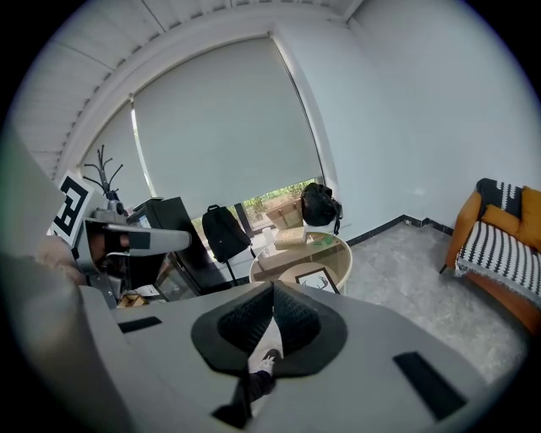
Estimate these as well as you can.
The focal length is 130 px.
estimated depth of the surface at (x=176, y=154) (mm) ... 1065
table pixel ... (x=337, y=250)
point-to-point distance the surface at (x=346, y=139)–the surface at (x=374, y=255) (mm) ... 1137
